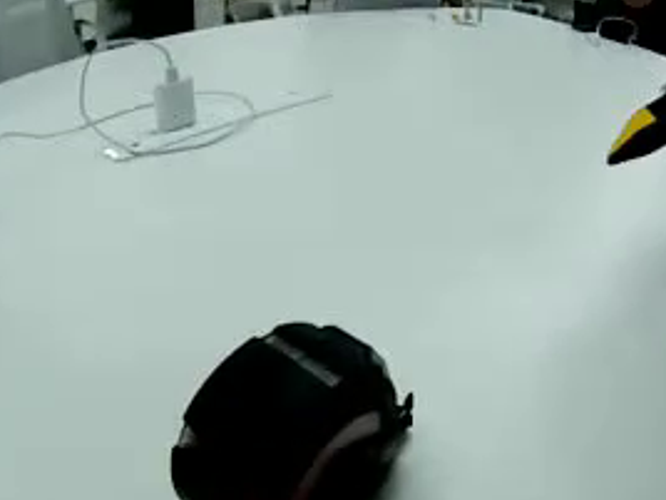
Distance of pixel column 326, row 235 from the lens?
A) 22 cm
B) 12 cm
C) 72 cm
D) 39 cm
D)

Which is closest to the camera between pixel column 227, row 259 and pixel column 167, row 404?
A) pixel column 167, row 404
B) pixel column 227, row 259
A)

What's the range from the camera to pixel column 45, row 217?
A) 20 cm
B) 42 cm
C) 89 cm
B)

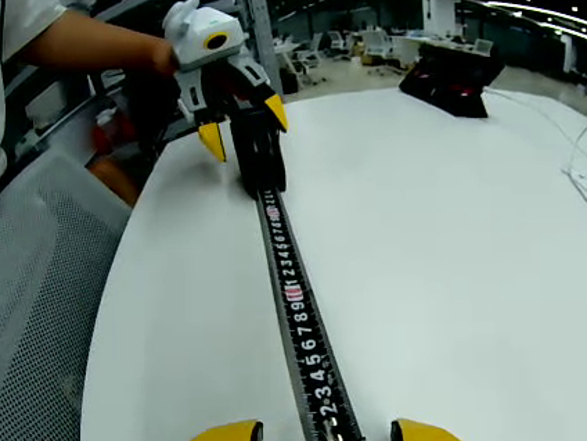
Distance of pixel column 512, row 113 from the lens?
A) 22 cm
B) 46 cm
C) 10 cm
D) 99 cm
B)

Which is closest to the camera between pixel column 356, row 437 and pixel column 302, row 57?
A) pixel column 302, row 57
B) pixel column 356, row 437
B)

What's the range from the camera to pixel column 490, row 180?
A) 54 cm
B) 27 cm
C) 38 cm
B)

